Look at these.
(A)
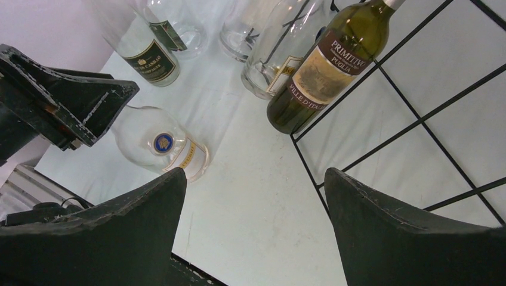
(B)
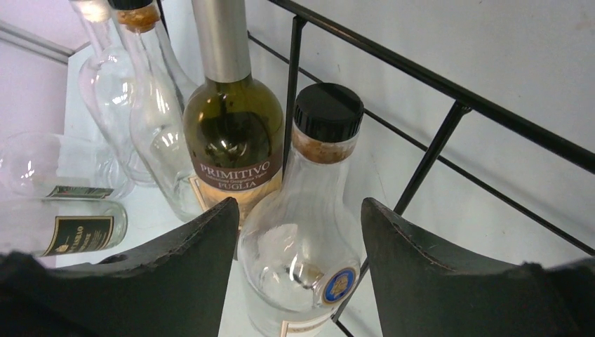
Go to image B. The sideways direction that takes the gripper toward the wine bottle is left.
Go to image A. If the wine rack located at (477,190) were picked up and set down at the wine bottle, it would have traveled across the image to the left.
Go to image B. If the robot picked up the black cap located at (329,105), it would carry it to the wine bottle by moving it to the left in the frame.
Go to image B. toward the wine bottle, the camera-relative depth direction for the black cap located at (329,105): farther
